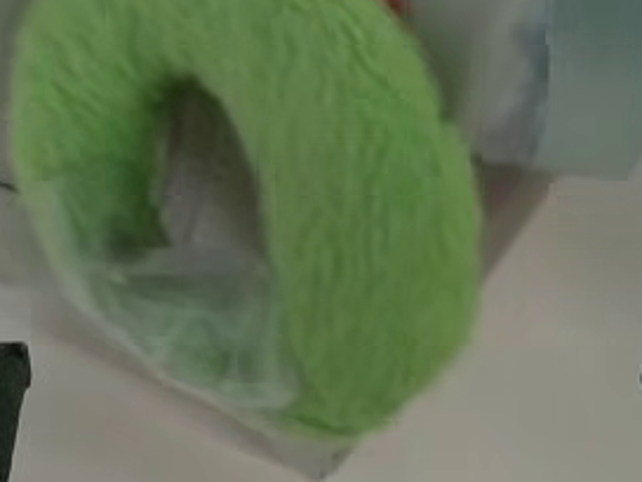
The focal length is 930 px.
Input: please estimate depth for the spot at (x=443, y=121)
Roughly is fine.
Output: 4 inches
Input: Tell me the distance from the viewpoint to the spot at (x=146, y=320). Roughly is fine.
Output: 5 inches
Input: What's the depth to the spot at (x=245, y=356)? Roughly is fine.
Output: 4 inches
